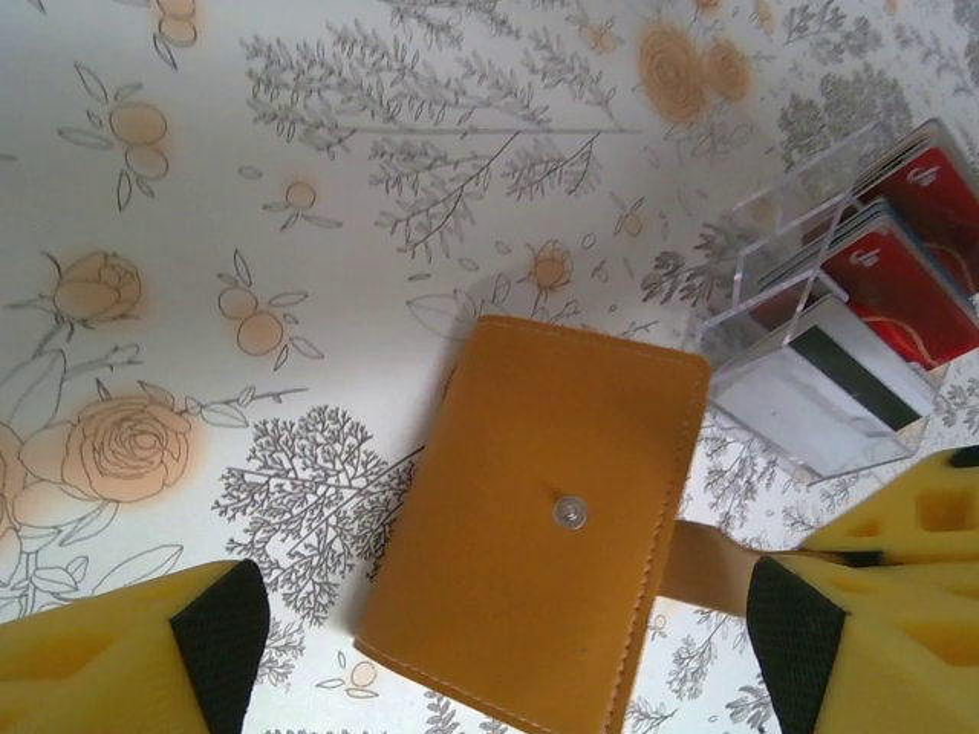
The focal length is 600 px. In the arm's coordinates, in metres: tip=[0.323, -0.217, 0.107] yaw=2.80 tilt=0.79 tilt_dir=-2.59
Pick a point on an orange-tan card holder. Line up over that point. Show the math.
Orange-tan card holder: at (536, 520)
Going straight down, the gripper lands at: (334, 526)
Error right in the image ≈ 0.040 m
Error up in the image ≈ 0.004 m
Image right, in the arm's axes = (cos(yaw), sin(yaw)) = (cos(2.80), sin(2.80)) = (-0.942, 0.335)
Image up, in the arm's axes = (-sin(yaw), cos(yaw)) = (-0.335, -0.942)
Move = error right · image right + error up · image up = 0.040 · (-0.942, 0.335) + 0.004 · (-0.335, -0.942) = (-0.039, 0.010) m
New position = tip + move = (0.323, -0.217) + (-0.039, 0.010) = (0.284, -0.207) m
Distance to move = √((-0.039)² + 0.010²) = 0.040 m
Already lined up (within 0.02 m)? 0.040 ≥ 0.02, so no
